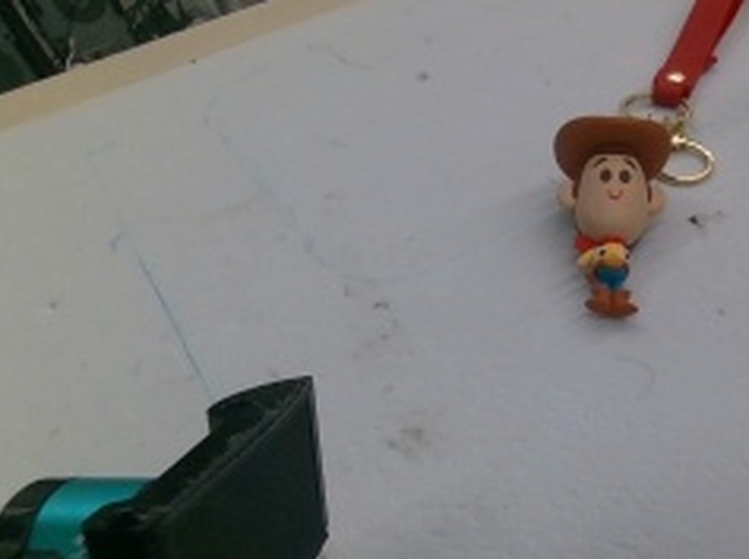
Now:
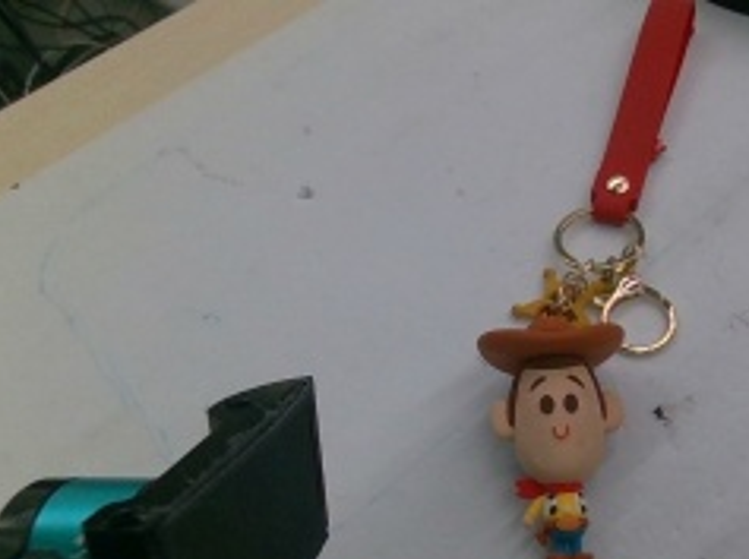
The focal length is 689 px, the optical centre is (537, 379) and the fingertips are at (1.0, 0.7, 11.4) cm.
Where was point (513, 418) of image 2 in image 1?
[577, 192]
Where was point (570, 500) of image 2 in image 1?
[616, 247]
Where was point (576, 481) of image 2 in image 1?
[622, 236]
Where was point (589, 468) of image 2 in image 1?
[633, 233]
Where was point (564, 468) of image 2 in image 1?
[613, 222]
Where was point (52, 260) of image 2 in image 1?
[216, 104]
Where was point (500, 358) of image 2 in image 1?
[571, 149]
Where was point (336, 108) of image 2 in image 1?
[454, 28]
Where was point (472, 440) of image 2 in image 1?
[538, 228]
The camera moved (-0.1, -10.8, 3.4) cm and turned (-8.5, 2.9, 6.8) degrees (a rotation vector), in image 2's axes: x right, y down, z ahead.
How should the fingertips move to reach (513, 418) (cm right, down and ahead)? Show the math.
Match in image 1: (577, 192)
Lens distortion: small
With the camera's turn undone = (577, 192) rotated by (8.5, -2.9, -6.8) degrees = (513, 76)
Parallax in y = 76 - 418 = -342 px
Pixels from centre = 76 - 379 = -303 px
Depth = (focal length · move down - pixels from centre · move ahead) / parallax = (689 · (-10.8) - (-303) · 3.4) / (-342) = (-7441.2 - (-1030.2)) / (-342) = -6411 / (-342) = 18.7 cm
Right of the camera = (x - centre x) · depth / focal length = (513 - 537) · 18.7 / 689 = -0.7 cm
Down from the camera = (y - centre y) · depth / focal length = (418 - 379) · 18.7 / 689 = 1.1 cm
Offset = (right, down, depth) - fingertips = (-0.7, 1.1, 18.7) - (1.0, 0.7, 11.4) = (-1.7, 0.4, 7.3) cm
Would closing now pinch that exact spot? no
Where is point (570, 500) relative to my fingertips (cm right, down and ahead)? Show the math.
Match in image 1: (616, 247)
Lens distortion: small
With the camera's turn undone = (616, 247) rotated by (8.5, -2.9, -6.8) degrees = (560, 131)
Parallax in y = 131 - 500 = -369 px
Pixels from centre = 131 - 379 = -248 px
Depth = (focal length · move down - pixels from centre · move ahead) / parallax = (689 · (-10.8) - (-248) · 3.4) / (-369) = (-7441.2 - (-843.2)) / (-369) = -6598 / (-369) = 17.9 cm
Right of the camera = (x - centre x) · depth / focal length = (570 - 537) · 17.9 / 689 = 0.9 cm
Down from the camera = (y - centre y) · depth / focal length = (500 - 379) · 17.9 / 689 = 3.1 cm
Offset = (right, down, depth) - fingertips = (0.9, 3.1, 17.9) - (1.0, 0.7, 11.4) = (-0.1, 2.4, 6.5) cm
Would closing now pinch that exact spot? no
